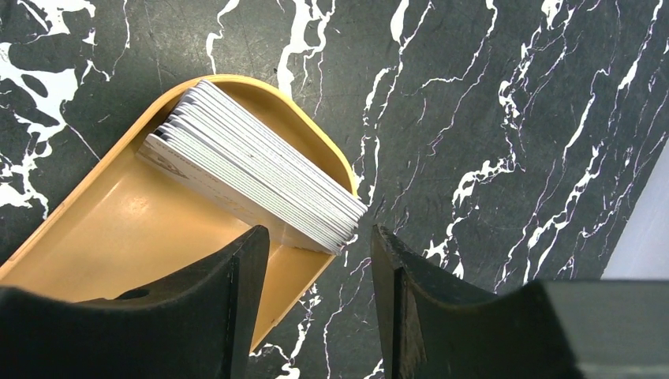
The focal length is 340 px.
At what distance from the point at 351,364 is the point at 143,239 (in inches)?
6.76

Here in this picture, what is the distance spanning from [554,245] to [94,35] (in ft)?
1.22

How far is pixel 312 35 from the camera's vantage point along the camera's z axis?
6.98 inches

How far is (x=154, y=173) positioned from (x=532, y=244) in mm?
304

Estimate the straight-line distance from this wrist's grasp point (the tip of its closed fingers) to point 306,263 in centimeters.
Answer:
2.7

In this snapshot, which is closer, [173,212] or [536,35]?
[173,212]

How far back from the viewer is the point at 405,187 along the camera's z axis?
0.23 meters

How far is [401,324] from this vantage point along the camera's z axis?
0.08 m

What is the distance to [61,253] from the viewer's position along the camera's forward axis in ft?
0.50

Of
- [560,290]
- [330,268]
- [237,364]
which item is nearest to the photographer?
[560,290]

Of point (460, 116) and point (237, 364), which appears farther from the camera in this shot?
point (460, 116)

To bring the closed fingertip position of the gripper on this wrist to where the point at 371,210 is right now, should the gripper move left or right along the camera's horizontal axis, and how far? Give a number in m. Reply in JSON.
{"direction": "right", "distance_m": 0.032}

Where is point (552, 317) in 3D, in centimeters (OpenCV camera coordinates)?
(2.1, 1.2, 3.3)

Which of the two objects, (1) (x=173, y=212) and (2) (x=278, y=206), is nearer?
(2) (x=278, y=206)

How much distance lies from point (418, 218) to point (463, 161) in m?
0.05

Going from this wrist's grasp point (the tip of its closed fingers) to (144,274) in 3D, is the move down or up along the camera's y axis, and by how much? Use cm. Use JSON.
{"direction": "down", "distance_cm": 2.3}

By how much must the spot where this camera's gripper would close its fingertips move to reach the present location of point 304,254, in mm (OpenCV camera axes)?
(-8, 14, 25)

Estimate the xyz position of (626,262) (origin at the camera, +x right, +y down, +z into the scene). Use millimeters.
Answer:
(327, 78, 380)

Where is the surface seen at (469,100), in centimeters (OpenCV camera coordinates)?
(9.1, -6.3, 23.1)

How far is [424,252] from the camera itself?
0.25 m

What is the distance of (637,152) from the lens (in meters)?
0.34

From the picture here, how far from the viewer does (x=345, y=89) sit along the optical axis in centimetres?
19.3

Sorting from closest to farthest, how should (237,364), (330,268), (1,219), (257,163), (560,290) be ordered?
(560,290)
(237,364)
(257,163)
(1,219)
(330,268)

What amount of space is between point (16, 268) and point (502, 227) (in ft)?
1.00

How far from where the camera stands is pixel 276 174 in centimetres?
12.6

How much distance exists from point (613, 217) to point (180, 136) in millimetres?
417

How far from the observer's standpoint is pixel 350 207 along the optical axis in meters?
0.14
